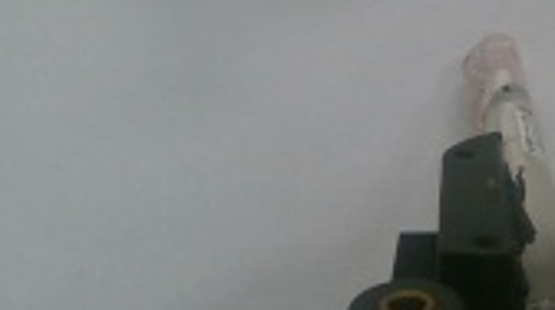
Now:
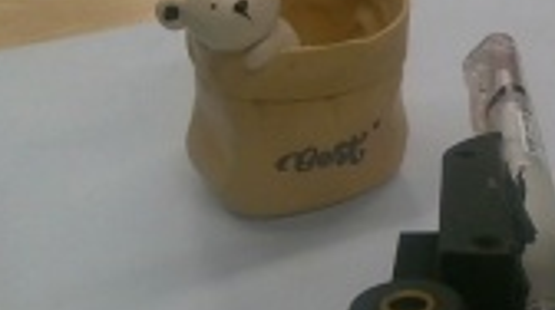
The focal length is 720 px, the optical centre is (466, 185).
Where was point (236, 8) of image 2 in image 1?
out of view
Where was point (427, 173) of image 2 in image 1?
out of view
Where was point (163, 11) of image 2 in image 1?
out of view
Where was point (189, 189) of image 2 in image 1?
out of view
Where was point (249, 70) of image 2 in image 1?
out of view
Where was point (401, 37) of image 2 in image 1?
out of view
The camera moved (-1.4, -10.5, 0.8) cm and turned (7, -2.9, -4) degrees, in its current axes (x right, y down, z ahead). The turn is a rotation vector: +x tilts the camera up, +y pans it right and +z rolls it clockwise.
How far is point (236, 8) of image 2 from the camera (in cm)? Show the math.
Same point in image 1: out of view, so can't triangulate
Depth by eye ≈ 20.6 cm
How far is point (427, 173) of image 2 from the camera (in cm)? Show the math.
Same point in image 1: out of view, so can't triangulate
Depth by eye ≈ 30.1 cm
